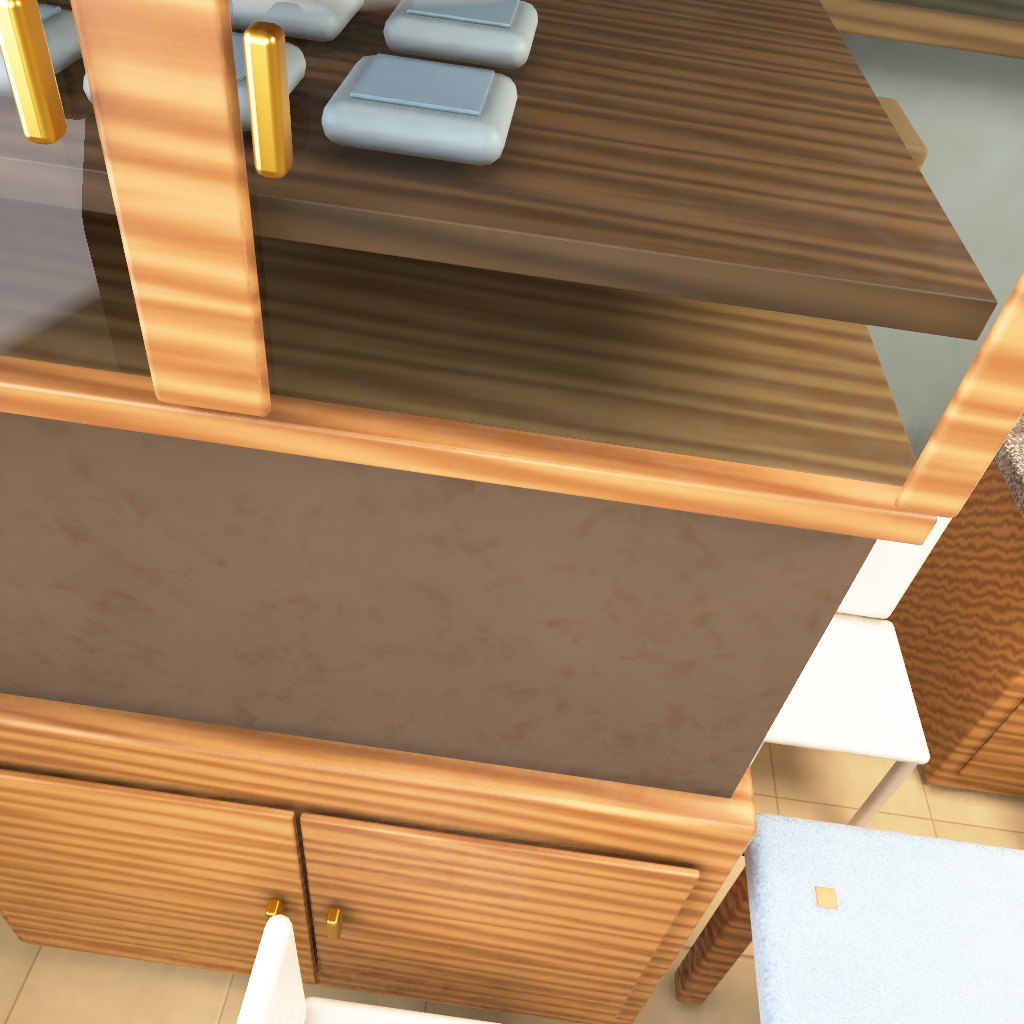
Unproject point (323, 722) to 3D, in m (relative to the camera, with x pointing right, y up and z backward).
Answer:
(-0.284, -0.317, -1.322)

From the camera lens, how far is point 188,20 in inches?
23.54

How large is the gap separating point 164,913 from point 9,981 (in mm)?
590

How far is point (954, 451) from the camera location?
0.778 meters

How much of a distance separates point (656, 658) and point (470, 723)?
12.28 inches

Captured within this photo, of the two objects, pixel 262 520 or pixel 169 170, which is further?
pixel 262 520

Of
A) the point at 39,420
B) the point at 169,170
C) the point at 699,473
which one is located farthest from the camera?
the point at 39,420

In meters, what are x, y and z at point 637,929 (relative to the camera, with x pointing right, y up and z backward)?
(0.221, -0.735, -1.546)

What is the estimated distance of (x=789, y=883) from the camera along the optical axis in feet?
5.056

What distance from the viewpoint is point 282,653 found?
1212 mm

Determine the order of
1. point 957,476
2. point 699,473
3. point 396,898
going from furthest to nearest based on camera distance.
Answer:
point 396,898 > point 699,473 > point 957,476

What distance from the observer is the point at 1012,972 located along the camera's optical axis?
1.471m

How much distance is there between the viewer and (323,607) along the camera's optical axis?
1134 millimetres

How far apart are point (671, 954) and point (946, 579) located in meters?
1.521

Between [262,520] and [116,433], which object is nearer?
[116,433]

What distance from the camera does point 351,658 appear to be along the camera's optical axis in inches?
47.40

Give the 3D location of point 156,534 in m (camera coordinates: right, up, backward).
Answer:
(-0.432, -0.027, -1.068)

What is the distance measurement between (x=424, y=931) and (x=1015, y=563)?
173.3 cm

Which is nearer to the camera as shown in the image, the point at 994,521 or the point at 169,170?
the point at 169,170

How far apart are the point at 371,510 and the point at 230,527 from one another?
0.594ft

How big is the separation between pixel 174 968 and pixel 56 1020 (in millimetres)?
250

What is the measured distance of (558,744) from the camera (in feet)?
4.268

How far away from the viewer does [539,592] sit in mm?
1073
